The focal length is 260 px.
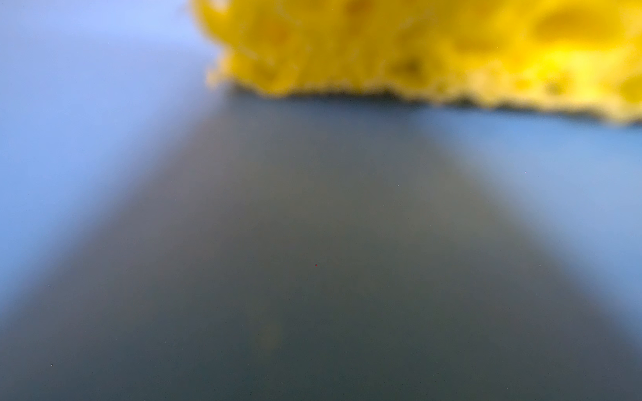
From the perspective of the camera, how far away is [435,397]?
52mm

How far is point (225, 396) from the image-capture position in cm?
5.2

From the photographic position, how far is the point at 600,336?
60mm

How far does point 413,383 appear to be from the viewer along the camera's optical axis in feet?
0.18

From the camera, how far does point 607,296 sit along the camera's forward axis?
65 mm

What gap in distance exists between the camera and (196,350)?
0.06m

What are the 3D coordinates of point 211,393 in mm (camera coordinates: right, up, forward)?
(-22, -36, 53)

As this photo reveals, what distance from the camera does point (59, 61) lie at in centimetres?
11.2

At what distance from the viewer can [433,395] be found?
0.173 feet

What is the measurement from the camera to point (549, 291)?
66 mm
